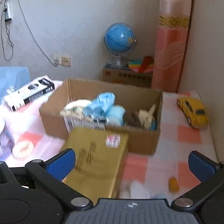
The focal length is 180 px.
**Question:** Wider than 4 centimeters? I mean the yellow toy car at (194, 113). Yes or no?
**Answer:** yes

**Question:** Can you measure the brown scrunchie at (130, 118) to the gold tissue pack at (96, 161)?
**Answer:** My estimate is 13.1 centimeters.

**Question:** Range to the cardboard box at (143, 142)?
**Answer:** About 29.6 centimeters.

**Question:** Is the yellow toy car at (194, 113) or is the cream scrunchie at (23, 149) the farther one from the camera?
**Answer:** It's the yellow toy car.

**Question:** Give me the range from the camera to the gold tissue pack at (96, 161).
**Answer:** Looks like 22.9 centimeters.

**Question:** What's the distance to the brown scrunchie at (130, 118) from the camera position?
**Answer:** I'd estimate 34.1 centimeters.

